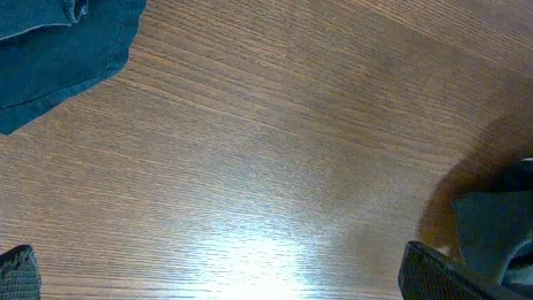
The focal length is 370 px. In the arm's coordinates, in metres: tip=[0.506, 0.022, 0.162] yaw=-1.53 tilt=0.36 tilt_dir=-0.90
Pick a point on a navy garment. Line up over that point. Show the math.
Navy garment: pixel (13, 5)
Where the gripper would land: (150, 122)
Gap right in the image ~ -0.053 m
Gap up in the image ~ 0.066 m
Image right, in the arm's axes = (cos(yaw), sin(yaw)) = (cos(-1.53), sin(-1.53)) = (0.041, -0.999)
Image up, in the arm's axes = (-sin(yaw), cos(yaw)) = (0.999, 0.041)
Move = gap right * image right + gap up * image up = -0.053 * (0.041, -0.999) + 0.066 * (0.999, 0.041) = (0.064, 0.056) m
New position = tip + move = (0.506, 0.022) + (0.064, 0.056) = (0.570, 0.078) m
Distance to move = sqrt(0.064**2 + 0.056**2) = 0.085 m
Lined up before the move (within 0.02 m)? 0.085 >= 0.02, so no
